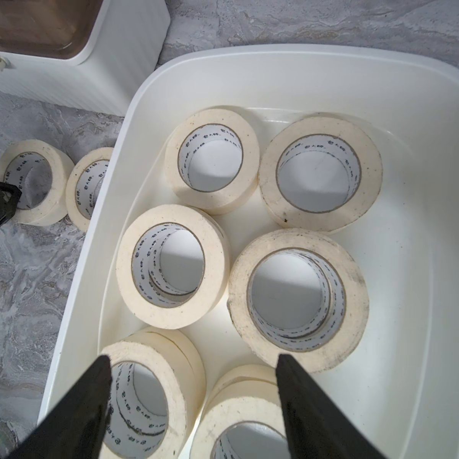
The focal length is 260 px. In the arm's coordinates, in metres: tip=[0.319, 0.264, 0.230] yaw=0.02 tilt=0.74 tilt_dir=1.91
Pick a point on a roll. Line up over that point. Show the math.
Roll: at (217, 195)
Where the gripper would land: (242, 324)
Error right in the image ≈ -0.028 m
Error up in the image ≈ 0.129 m
Image right, in the arm's axes = (cos(yaw), sin(yaw)) = (cos(0.02), sin(0.02)) = (1.000, 0.020)
Image up, in the arm's axes = (-sin(yaw), cos(yaw)) = (-0.020, 1.000)
Move = error right × image right + error up × image up = -0.028 × (1.000, 0.020) + 0.129 × (-0.020, 1.000) = (-0.031, 0.128) m
New position = tip + move = (0.319, 0.264) + (-0.031, 0.128) = (0.288, 0.392) m
Length of the move = √((-0.031)² + 0.128²) = 0.132 m
Lined up to begin with (within 0.02 m)? 0.132 ≥ 0.02, so no
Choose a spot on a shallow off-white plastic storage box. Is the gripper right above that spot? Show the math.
Shallow off-white plastic storage box: at (408, 386)
Where the gripper would land: (242, 324)
Error right in the image ≈ 0.141 m
Error up in the image ≈ -0.048 m
Image right, in the arm's axes = (cos(yaw), sin(yaw)) = (cos(0.02), sin(0.02)) = (1.000, 0.020)
Image up, in the arm's axes = (-sin(yaw), cos(yaw)) = (-0.020, 1.000)
Move = error right × image right + error up × image up = 0.141 × (1.000, 0.020) + (-0.048) × (-0.020, 1.000) = (0.142, -0.045) m
New position = tip + move = (0.319, 0.264) + (0.142, -0.045) = (0.461, 0.219) m
Length of the move = √(0.142² + (-0.045)²) = 0.149 m
Lined up (within 0.02 m)? 0.149 ≥ 0.02, so no
